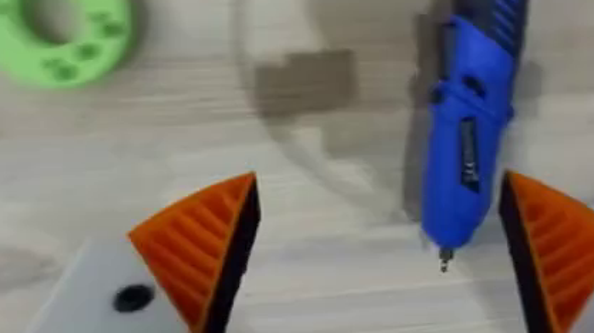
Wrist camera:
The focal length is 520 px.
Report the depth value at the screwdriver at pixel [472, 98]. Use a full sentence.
The camera sees the screwdriver at pixel [472, 98] at a depth of 30.3 cm.
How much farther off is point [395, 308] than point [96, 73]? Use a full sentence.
Depth-wise, point [395, 308] exceeds point [96, 73] by 7.3 cm.
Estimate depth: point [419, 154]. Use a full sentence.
The distance between the lens and point [419, 154] is 35.9 cm.
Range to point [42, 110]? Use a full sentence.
Point [42, 110] is at a depth of 36.4 cm.
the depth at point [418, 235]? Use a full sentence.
Measured from the camera, point [418, 235] is 38.1 cm away.
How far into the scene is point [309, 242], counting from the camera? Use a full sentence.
From where the picture was taken, point [309, 242] is about 38.8 cm away.
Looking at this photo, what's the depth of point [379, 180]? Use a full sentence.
The camera depth at point [379, 180] is 36.7 cm.
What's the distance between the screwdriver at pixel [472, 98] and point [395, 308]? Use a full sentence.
Point [395, 308] lies at a distance from the screwdriver at pixel [472, 98] of about 18.5 cm.
